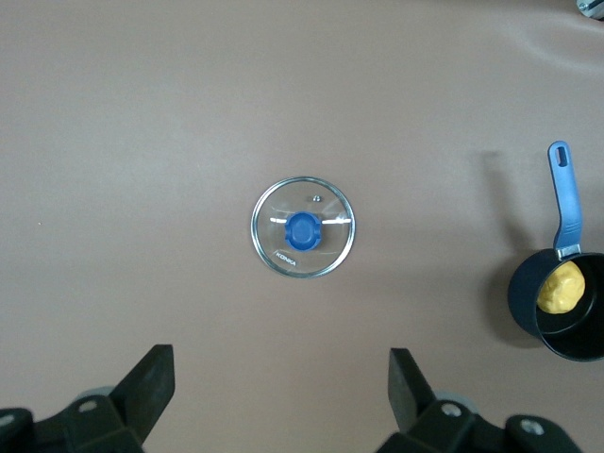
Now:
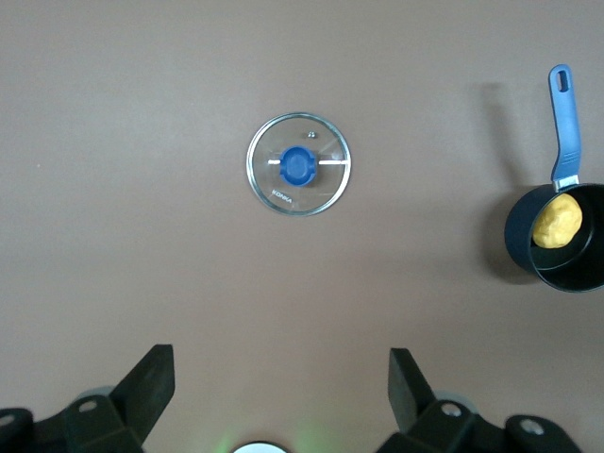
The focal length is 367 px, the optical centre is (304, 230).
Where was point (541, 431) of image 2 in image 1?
on the gripper
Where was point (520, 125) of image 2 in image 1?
[520, 191]
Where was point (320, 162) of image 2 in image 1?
[324, 222]
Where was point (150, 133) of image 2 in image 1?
[155, 193]
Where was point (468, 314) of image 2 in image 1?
[473, 378]
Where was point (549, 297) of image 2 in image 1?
[554, 361]
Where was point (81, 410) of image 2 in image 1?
on the gripper
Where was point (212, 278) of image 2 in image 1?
[213, 340]
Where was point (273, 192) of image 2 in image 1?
[276, 253]
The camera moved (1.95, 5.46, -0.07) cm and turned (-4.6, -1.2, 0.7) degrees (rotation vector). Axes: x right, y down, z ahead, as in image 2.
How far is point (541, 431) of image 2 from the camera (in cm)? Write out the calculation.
Same point in image 1: it moves with the camera, so can't triangulate
Depth ≈ 9.3 cm
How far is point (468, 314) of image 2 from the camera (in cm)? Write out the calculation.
Same point in image 1: (473, 378)
Lens distortion: small
Corrected for the turn = (473, 378) rotated by (4.6, 1.2, -0.7) degrees = (479, 344)
Shift in y = 344 − 314 = 30 px
Pixels from centre = 344 − 230 = 114 px
Depth = (focal length × move down − pixels from centre × move ahead) ÷ shift = (367 × 5.46 − 114 × (-0.07)) ÷ 30 = (2003.82 − (-7.98)) ÷ 30 = 2011.8 ÷ 30 = 67.1 cm
